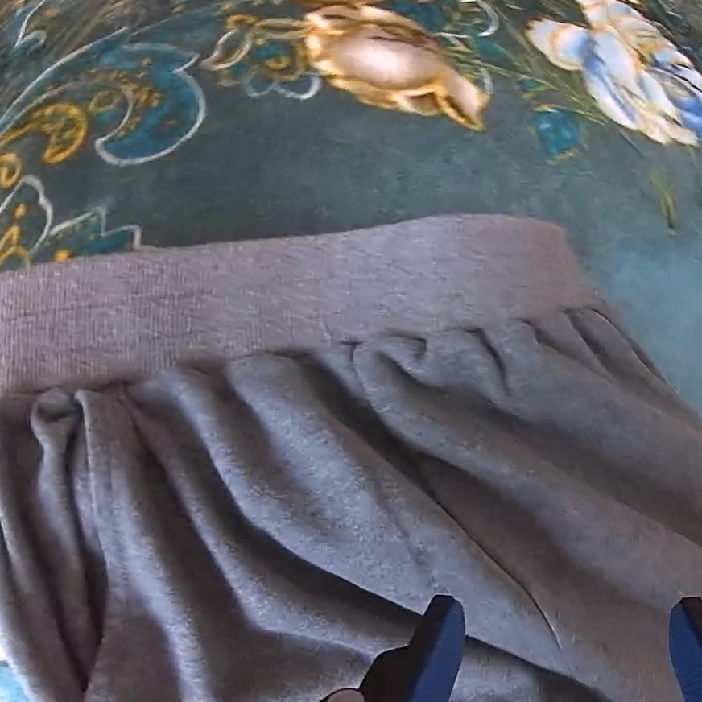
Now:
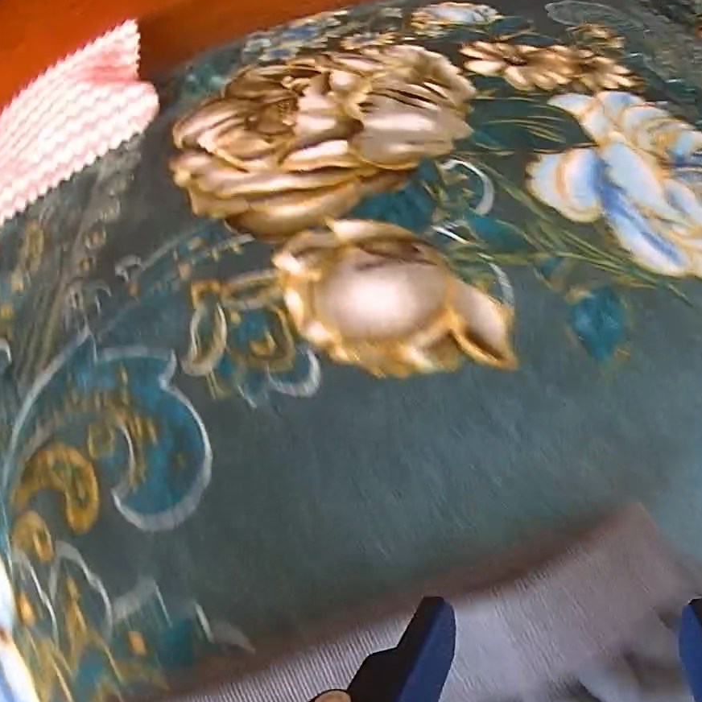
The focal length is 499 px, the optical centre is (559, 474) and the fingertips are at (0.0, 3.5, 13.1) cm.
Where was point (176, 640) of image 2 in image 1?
[101, 254]
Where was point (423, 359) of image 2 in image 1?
[405, 103]
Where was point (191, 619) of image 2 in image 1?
[125, 234]
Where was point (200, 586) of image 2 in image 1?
[147, 211]
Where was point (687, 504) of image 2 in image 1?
[602, 276]
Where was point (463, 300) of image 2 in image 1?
[451, 80]
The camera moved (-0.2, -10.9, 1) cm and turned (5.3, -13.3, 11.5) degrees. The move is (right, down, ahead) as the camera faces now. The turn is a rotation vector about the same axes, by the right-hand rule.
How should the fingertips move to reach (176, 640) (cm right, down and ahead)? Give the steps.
Same point in image 1: (101, 254)
Lens distortion: too large to triangulate
Depth ≈ 15.4 cm
Right of the camera ≈ -16.0 cm
Down from the camera ≈ 6.9 cm
Offset = (right, down, depth) − fingertips = (-16.0, 6.9, 15.4) − (0.0, 3.5, 13.1) = (-16.0, 3.4, 2.3) cm
Between the fingers? no
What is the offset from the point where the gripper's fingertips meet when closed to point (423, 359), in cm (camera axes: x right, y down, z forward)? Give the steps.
Same point in image 1: (405, 103)
Lens distortion: too large to triangulate
Depth ≈ 22.8 cm
Right of the camera ≈ -6.5 cm
Down from the camera ≈ -5.5 cm
Offset = (right, down, depth) − fingertips = (-6.5, -5.5, 22.8) − (0.0, 3.5, 13.1) = (-6.5, -9.0, 9.7) cm
Between the fingers? no
